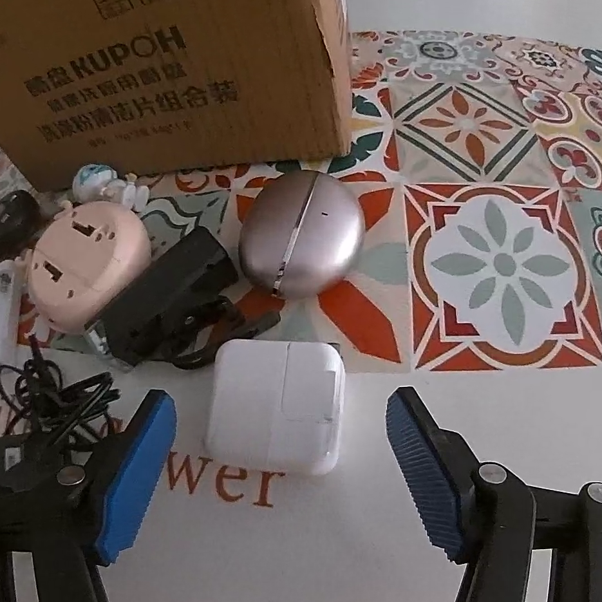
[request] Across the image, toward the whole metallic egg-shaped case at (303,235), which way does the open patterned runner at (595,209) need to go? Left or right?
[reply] left
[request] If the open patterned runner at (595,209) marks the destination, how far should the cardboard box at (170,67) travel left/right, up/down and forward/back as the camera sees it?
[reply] right by 21.5 cm, down by 5.7 cm, forward by 0.4 cm
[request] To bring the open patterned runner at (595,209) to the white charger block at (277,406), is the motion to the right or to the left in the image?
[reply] left
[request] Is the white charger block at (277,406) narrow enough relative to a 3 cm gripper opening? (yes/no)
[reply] no
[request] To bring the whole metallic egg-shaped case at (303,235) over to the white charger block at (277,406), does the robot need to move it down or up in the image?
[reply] down
